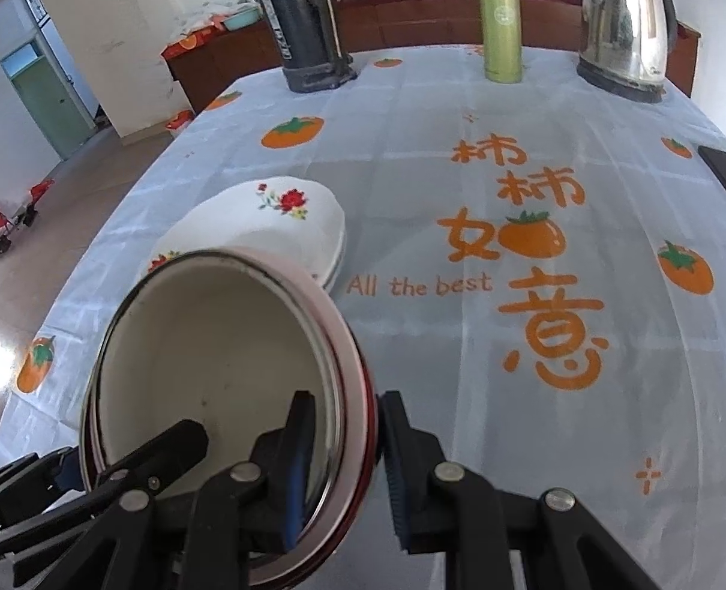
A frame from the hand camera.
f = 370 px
**So how far away from us is the point at (32, 304) in this picture? Measure in inches. Use a full sentence.**
Along the camera's viewing axis, the point at (32, 304) is 75.9 inches out.

**how far the point at (521, 155) from the point at (458, 320)
Measure in inches. Use a full sentence.**
The 3D distance between the point at (521, 155) and the point at (458, 320) comes to 8.3 inches.

**depth of the point at (185, 185)
Measure in inches. Use a full sentence.**
The point at (185, 185) lies at roughly 17.2 inches from the camera.

